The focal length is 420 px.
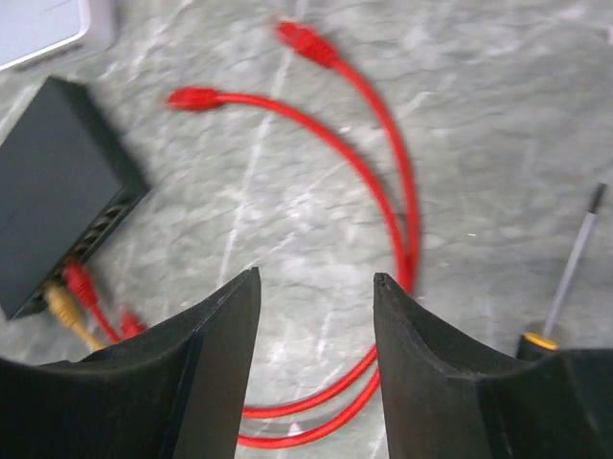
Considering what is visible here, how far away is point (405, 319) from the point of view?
0.096 metres

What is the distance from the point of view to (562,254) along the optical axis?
0.186 m

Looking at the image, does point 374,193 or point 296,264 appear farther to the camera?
point 296,264

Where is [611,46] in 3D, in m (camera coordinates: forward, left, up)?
(0.172, -0.134, 0.080)

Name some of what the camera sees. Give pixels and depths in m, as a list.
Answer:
- switch (41, 196): 0.297 m

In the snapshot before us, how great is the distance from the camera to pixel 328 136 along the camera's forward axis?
22.7cm

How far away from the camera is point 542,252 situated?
0.621 feet

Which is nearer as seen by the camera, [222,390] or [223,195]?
[222,390]

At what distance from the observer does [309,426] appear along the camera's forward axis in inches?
9.79

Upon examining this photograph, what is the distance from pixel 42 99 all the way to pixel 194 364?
0.285m

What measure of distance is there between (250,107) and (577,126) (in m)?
0.173

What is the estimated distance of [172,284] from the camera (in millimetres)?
286

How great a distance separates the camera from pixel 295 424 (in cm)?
25.3

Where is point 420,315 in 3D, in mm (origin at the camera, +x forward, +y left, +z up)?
(99, -27, -21)

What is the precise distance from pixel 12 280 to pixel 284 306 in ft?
0.703

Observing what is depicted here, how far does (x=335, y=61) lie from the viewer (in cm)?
22.0

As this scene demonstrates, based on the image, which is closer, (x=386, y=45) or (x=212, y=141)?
(x=386, y=45)

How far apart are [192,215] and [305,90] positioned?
10.8cm
